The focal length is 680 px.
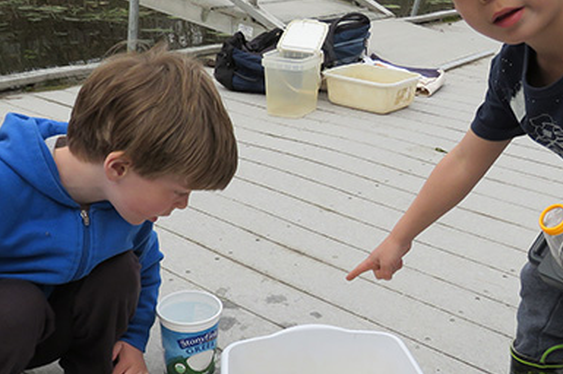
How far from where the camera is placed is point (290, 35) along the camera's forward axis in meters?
3.03

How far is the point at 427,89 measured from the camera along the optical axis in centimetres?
336

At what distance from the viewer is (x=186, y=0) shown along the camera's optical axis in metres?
3.92

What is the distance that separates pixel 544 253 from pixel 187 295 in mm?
745

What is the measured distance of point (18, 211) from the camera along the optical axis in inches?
42.4

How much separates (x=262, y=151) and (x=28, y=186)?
148 cm

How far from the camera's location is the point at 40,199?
1.10 meters

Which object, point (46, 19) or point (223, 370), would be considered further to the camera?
point (46, 19)

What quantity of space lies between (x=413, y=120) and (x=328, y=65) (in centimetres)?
51

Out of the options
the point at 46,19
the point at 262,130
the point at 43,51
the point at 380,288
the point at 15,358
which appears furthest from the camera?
the point at 46,19

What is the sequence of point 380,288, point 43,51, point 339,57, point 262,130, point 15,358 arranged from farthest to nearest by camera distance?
point 43,51 → point 339,57 → point 262,130 → point 380,288 → point 15,358

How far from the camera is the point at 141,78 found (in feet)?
3.43

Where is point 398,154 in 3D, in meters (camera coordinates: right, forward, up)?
(0.45, 2.60, 0.13)

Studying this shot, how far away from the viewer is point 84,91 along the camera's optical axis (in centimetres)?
108

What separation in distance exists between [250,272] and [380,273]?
0.57 meters

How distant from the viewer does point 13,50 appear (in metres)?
4.91

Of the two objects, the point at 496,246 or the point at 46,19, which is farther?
the point at 46,19

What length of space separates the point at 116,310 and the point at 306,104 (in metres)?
1.90

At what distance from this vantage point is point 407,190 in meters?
2.28

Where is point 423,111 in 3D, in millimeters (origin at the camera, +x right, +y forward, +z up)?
(660, 3147, 349)

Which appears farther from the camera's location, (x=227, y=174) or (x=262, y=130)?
(x=262, y=130)

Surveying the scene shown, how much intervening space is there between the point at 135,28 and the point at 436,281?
6.97ft

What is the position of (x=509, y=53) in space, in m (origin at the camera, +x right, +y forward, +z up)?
(0.36, 1.07, 0.21)
